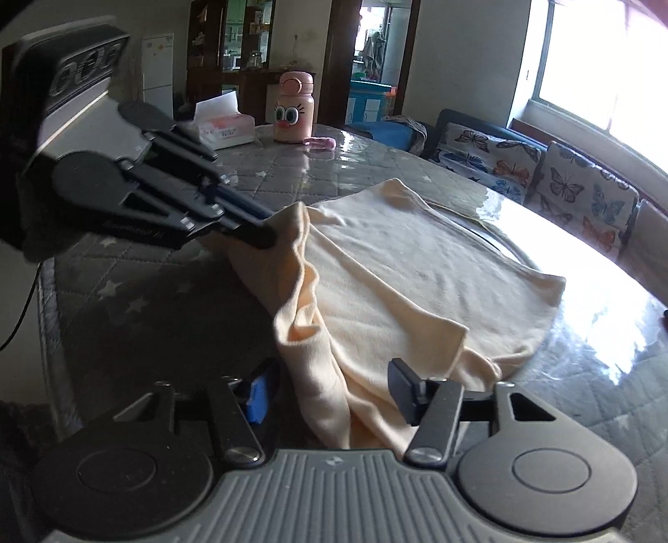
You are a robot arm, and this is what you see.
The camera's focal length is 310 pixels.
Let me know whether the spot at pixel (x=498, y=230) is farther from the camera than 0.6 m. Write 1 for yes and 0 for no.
0
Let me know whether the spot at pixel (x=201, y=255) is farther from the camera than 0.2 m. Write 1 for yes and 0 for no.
1
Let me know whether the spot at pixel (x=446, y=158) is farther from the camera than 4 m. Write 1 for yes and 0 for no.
0
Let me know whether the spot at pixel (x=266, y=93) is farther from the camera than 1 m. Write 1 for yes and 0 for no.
1
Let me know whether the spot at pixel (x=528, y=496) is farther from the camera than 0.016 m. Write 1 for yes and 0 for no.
1
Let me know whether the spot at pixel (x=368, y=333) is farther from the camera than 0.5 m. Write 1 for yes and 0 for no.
0
